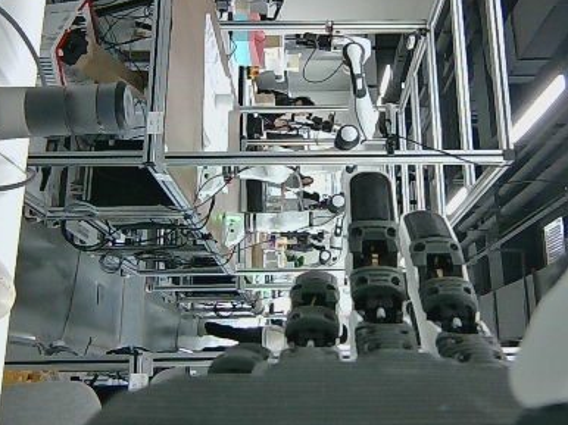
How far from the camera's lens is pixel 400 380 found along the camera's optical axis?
0.433ft

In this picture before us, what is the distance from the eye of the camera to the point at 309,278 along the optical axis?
24.1 centimetres

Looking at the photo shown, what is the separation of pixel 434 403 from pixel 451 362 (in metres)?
0.017

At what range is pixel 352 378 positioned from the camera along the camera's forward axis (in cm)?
13.2

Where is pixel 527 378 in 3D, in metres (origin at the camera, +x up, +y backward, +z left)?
(-0.027, -0.111, -0.040)

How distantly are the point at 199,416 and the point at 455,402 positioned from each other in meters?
0.045

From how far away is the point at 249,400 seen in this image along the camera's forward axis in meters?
0.123

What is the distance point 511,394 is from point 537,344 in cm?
1.6

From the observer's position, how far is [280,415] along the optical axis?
0.391 ft

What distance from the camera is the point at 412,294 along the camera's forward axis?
9.63 inches

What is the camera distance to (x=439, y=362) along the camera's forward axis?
0.139 m

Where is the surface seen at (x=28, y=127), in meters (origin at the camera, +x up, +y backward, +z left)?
(0.120, -0.963, 0.356)

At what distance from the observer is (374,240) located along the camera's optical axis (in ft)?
0.798

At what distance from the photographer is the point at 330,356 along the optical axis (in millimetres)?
218

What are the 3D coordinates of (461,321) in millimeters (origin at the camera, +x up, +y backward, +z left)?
(-37, -231, -60)
